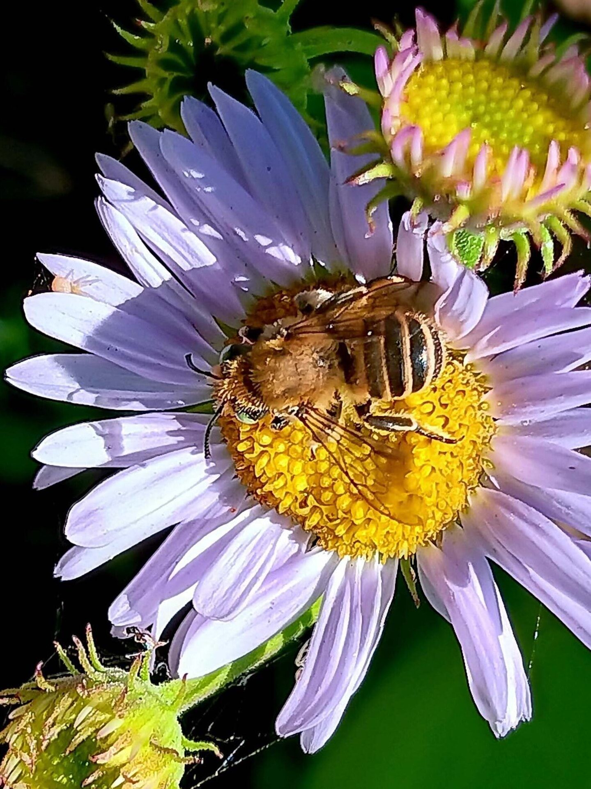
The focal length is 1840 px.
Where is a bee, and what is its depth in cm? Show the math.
Position in the image: (338, 367)
Endpoints: (215, 401), (442, 339)
Size in pixels = sqrt((442 - 215)^2 + (401 - 339)^2) = 235 px
True size ≈ 1.2 cm
Depth = focal length * true size / size in pixels = 1840 * 1.2 / 235 = 9.4 cm
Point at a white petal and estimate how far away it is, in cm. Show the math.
Position in the image: (478, 628)
Endpoints: (445, 533), (514, 726)
Size in pixels = sqrt((514 - 445)^2 + (726 - 533)^2) = 205 px
True size ≈ 1.0 cm
Depth = focal length * true size / size in pixels = 1840 * 1.0 / 205 = 9.0 cm
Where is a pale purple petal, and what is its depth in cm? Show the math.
Position in the image: (352, 197)
Endpoints: (334, 68), (370, 277)
Size in pixels = sqrt((370 - 334)^2 + (277 - 68)^2) = 212 px
True size ≈ 1.1 cm
Depth = focal length * true size / size in pixels = 1840 * 1.1 / 212 = 9.5 cm
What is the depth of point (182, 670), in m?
0.097
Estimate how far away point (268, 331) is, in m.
0.098
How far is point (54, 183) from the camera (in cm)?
11.7
